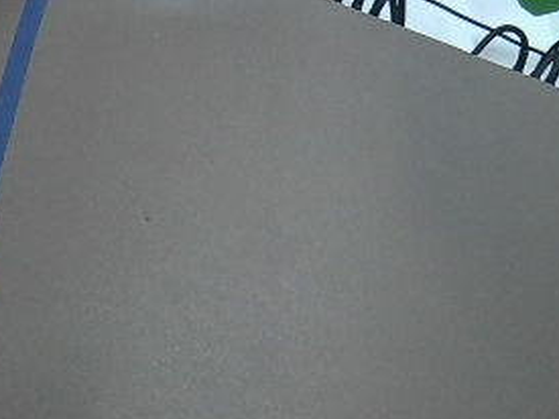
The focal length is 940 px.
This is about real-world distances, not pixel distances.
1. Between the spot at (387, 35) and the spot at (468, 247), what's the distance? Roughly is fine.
16 centimeters or so.
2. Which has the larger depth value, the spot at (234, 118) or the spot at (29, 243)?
The spot at (234, 118), it's more distant.
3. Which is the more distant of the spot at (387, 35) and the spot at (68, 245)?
The spot at (387, 35).
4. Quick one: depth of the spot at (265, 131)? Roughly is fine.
Its depth is about 52 centimeters.
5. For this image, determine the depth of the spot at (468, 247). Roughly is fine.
The depth is 53 centimeters.
